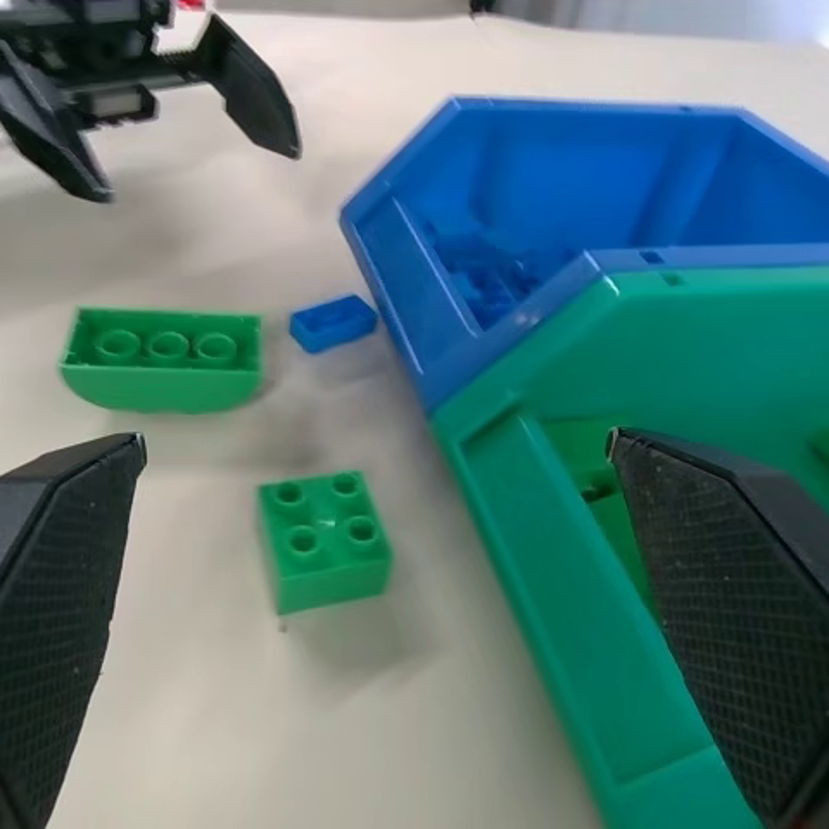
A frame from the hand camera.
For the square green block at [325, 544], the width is 31 mm.
